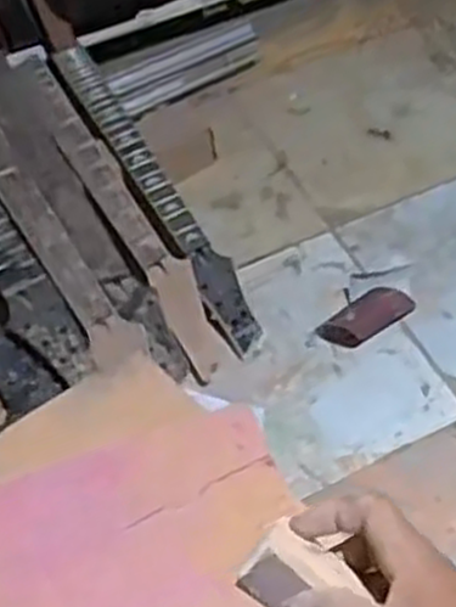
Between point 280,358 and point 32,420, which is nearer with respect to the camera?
point 32,420

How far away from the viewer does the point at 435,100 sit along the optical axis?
160.5cm

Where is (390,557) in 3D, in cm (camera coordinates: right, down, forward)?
(8.1, 12.6, 43.7)

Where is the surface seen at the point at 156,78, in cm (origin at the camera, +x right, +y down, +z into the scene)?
(-12.3, -39.5, 167.2)

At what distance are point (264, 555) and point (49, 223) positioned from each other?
1011 mm

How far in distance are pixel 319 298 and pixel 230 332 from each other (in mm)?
144

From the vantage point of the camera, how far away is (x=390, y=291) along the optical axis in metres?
1.312

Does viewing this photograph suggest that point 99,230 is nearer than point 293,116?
Yes

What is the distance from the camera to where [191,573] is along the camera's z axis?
0.707 metres

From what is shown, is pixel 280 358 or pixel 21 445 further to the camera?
pixel 280 358

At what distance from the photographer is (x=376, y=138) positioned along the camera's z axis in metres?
1.562

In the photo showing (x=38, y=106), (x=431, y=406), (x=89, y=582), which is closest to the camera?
(x=89, y=582)

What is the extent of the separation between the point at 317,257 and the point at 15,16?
653mm

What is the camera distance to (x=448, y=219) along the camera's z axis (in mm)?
1430

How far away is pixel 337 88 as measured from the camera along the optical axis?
1652 millimetres

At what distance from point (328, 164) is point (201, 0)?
1.323 ft

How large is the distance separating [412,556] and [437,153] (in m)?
1.169

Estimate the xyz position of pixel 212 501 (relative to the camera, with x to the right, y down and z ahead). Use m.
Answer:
(-0.013, 0.162, 0.735)

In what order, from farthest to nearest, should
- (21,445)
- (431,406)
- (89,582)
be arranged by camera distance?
(431,406) → (21,445) → (89,582)

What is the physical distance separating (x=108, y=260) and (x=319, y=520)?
913 millimetres

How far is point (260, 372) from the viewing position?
1282 mm

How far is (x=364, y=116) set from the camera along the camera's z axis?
1601 millimetres

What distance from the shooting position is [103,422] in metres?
0.769
